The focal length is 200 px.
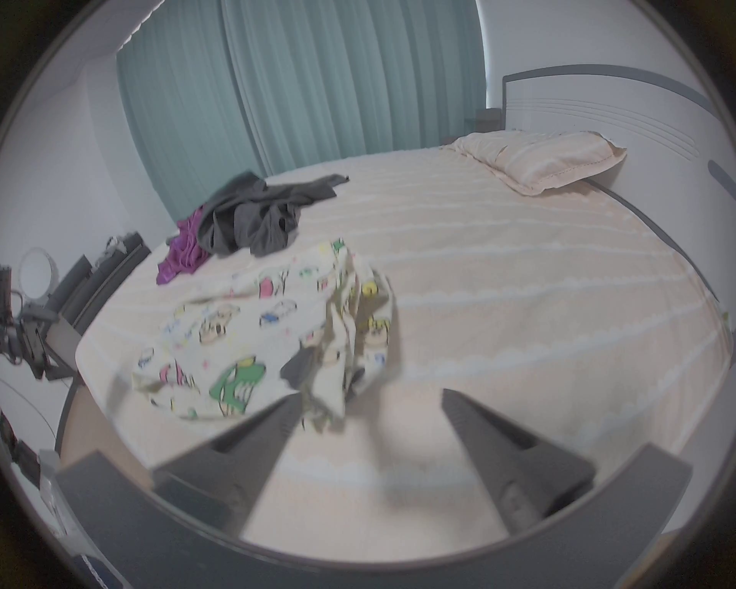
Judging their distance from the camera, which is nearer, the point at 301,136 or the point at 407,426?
the point at 407,426

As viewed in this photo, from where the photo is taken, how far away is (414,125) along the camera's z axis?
112.9 centimetres

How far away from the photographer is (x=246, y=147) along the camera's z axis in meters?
1.242

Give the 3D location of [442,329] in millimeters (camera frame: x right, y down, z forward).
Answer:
(68, 31, 172)

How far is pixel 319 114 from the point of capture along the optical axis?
3.594ft

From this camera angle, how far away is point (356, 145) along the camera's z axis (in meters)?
1.259

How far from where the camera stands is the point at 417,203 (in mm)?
368

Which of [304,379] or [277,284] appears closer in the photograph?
[304,379]

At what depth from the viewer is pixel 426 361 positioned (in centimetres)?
15.4

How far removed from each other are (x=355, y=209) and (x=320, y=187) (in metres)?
0.160

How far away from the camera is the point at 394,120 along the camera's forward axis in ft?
3.668

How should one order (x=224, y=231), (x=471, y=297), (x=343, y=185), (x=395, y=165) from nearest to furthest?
(x=471, y=297) < (x=224, y=231) < (x=343, y=185) < (x=395, y=165)

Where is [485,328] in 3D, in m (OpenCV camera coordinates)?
(0.107, 0.030, 0.163)

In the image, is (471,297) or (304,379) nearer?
(304,379)

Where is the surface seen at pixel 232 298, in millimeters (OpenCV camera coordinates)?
(-149, 4, 194)

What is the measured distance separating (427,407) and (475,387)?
0.128ft

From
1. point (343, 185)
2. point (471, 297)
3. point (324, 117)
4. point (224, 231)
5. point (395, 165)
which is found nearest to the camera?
point (471, 297)

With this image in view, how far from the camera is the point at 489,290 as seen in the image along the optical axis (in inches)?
7.58

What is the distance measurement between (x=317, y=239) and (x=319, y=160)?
142.6cm

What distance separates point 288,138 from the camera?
3.995ft

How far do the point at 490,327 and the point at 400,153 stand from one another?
1.074 metres

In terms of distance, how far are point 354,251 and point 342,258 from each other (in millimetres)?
70

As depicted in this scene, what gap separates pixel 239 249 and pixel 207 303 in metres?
0.233
